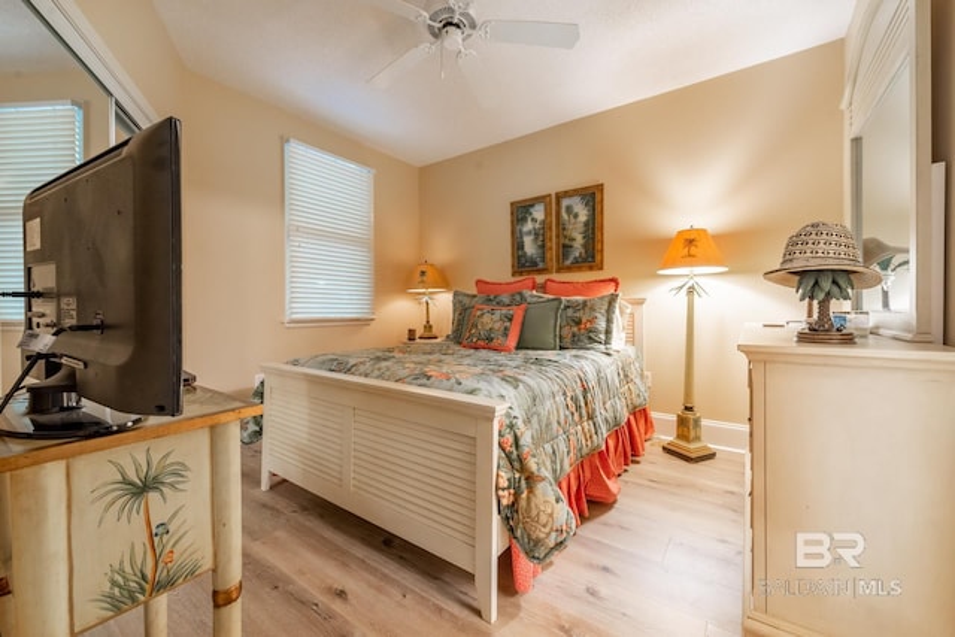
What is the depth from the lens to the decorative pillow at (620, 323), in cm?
277.6
